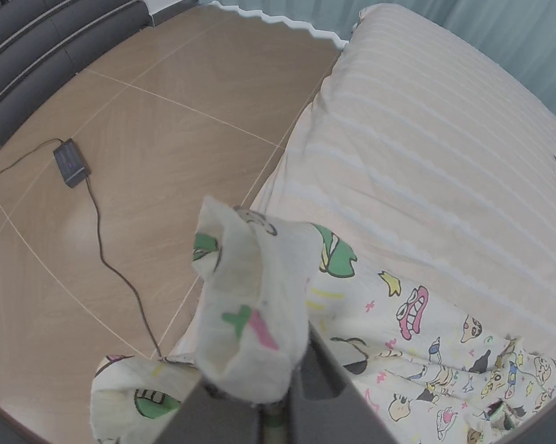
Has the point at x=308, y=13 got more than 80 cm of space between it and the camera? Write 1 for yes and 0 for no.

1

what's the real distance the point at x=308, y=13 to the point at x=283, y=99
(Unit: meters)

Best guess: 0.825 m.

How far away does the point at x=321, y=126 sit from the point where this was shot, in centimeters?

It's 33.5 cm away.

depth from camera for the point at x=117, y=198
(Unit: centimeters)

It's 66.5 cm away.

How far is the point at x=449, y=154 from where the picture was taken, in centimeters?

That's 34.0 cm.

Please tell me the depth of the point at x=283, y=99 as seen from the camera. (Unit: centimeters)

I'd estimate 90.8 cm.

